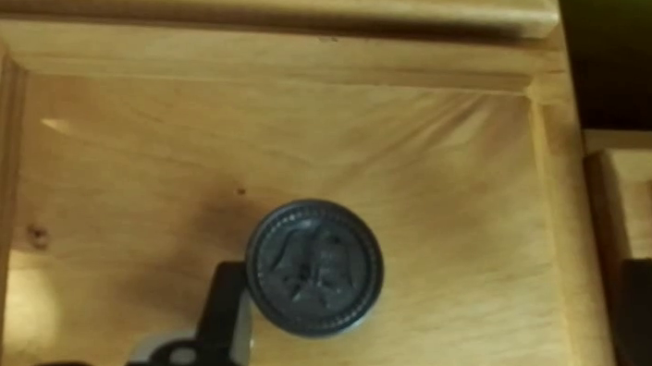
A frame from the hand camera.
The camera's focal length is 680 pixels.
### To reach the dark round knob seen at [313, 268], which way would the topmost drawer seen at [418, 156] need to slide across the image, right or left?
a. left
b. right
a. left

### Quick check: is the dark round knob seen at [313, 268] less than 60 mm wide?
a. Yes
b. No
a. Yes

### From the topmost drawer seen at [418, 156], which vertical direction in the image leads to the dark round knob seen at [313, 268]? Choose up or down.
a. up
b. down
b. down

